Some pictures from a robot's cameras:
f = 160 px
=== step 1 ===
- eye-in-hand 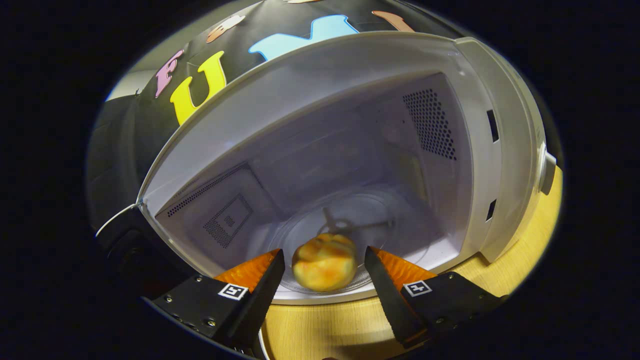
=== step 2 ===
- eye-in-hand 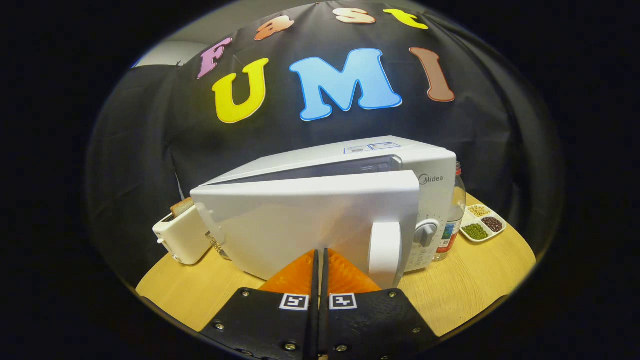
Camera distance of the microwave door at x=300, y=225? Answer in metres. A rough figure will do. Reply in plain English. Around 0.14 m.
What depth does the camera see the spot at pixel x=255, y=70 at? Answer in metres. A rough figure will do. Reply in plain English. Roughly 0.45 m from the viewpoint.
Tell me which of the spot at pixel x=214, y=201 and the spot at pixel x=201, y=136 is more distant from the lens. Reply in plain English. The spot at pixel x=201, y=136, by depth.
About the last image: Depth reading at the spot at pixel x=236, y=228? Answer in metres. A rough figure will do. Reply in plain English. Its depth is about 0.18 m.
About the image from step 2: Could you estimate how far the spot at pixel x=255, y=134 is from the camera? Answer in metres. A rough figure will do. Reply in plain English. Looks like 0.55 m.
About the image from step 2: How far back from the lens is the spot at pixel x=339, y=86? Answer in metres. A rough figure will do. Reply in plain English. Roughly 0.44 m.
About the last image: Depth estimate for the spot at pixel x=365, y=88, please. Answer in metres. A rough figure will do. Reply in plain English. Close to 0.43 m.
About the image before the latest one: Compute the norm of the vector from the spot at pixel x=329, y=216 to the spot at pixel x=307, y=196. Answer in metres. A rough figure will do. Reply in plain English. Roughly 0.07 m in a straight line.
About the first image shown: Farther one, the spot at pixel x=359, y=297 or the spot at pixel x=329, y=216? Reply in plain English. I think the spot at pixel x=329, y=216.
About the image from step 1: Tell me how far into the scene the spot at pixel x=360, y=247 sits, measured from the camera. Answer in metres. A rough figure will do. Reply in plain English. It's roughly 0.18 m from the lens.
